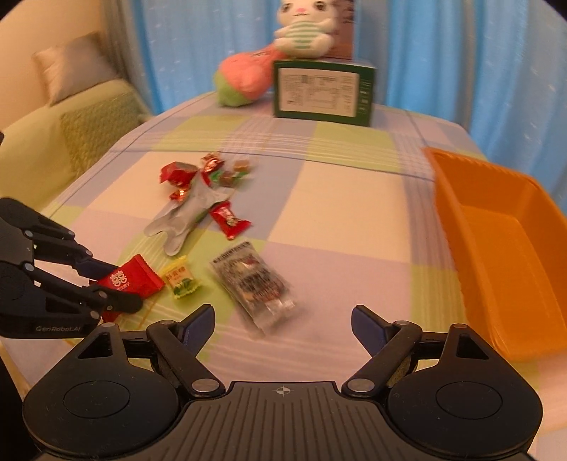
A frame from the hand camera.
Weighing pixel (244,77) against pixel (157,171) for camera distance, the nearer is pixel (157,171).
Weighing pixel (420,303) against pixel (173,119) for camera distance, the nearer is pixel (420,303).
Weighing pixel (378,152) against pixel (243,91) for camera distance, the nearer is pixel (378,152).
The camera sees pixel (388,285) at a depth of 23 centimeters.
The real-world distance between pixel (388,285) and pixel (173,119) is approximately 60 centimeters.
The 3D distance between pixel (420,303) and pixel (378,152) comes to 28 centimeters.
